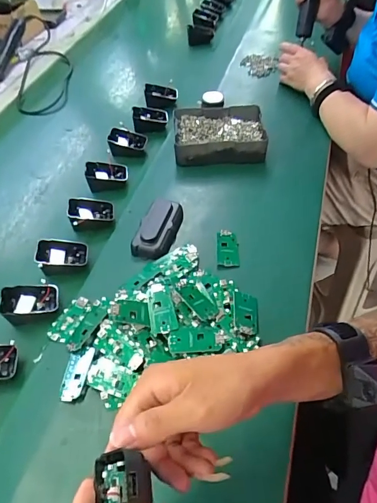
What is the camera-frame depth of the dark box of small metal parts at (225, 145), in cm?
71.6
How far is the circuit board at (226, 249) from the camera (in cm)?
56.5
